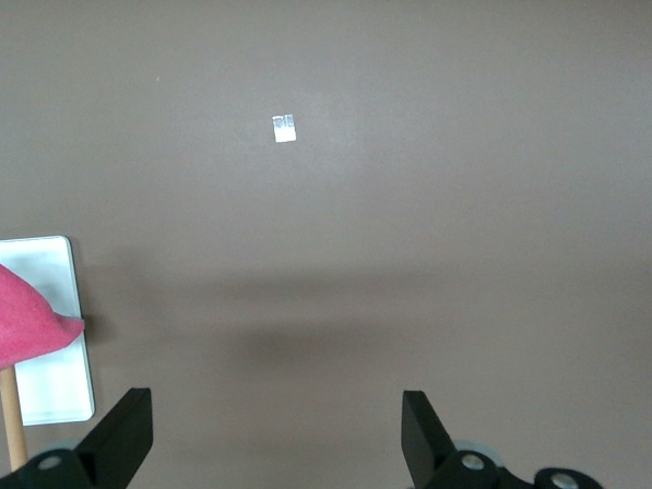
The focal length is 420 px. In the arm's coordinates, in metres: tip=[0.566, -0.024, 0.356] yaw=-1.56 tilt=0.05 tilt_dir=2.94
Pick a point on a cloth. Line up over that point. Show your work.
Cloth: pixel (8, 325)
Going straight down, the gripper lands at: (301, 247)
Gap right in the image ≈ -0.290 m
Gap up in the image ≈ -0.054 m
Image right, in the arm's axes = (cos(yaw), sin(yaw)) = (cos(-1.56), sin(-1.56)) = (0.011, -1.000)
Image up, in the arm's axes = (-sin(yaw), cos(yaw)) = (1.000, 0.011)
Move = gap right × image right + gap up × image up = -0.290 × (0.011, -1.000) + (-0.054) × (1.000, 0.011) = (-0.057, 0.289) m
Target = tip + move = (0.566, -0.024) + (-0.057, 0.289) = (0.509, 0.265) m
Length of the move = √((-0.057)² + 0.289²) = 0.295 m
Lined up before moving (within 0.02 m)? 0.295 ≥ 0.02, so no
